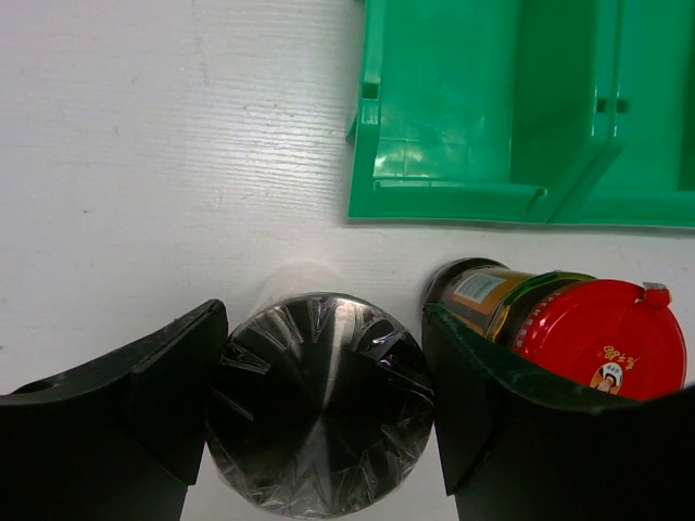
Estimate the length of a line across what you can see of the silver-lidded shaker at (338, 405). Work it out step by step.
Physical size ≈ 6.2 cm
Endpoints: (206, 405), (433, 405)
Apparent size = 433 − 206 = 227 px
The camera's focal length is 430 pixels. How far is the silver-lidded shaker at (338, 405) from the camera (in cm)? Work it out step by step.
Distance = focal length × physical size / apparent size = 430 × 6.2 / 227 = 11.7 cm
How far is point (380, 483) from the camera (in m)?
0.114
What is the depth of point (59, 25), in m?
0.250
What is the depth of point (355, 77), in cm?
26.7
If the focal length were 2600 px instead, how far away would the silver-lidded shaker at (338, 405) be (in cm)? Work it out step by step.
Distance = focal length × physical size / apparent size = 2600 × 6.2 / 227 = 71.0 cm
